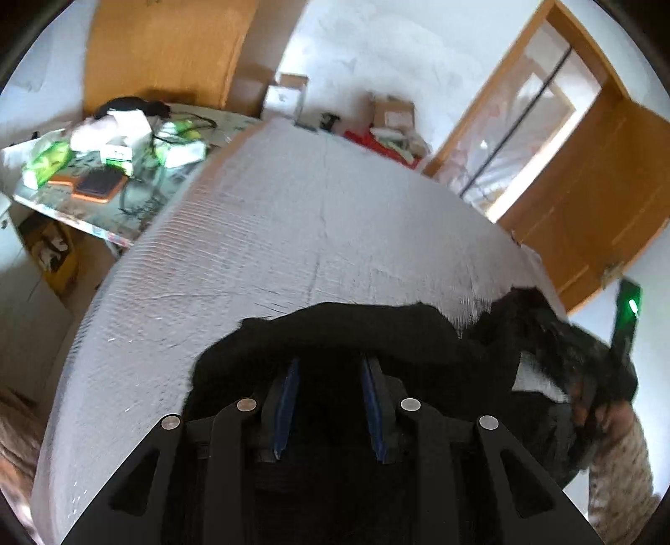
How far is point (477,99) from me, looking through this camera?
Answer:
approximately 90.7 centimeters
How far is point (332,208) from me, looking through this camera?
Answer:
approximately 29.7 centimeters
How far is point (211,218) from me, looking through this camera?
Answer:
approximately 22.1 centimeters
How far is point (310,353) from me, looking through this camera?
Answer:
approximately 12.6 centimeters
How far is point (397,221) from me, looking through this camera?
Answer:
approximately 33.7 centimeters
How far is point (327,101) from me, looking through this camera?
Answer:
approximately 106.5 centimeters
